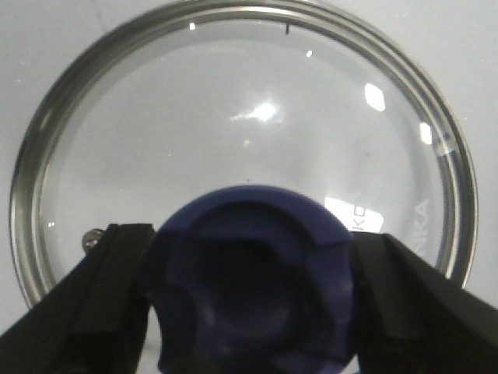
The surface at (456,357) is 3.9 inches above the table.
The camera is 6.1 inches above the table.
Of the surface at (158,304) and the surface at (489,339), the surface at (489,339) is higher.
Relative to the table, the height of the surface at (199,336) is 3.4 inches.
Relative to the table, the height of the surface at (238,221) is 2.9 inches.
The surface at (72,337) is 3.6 inches above the table.
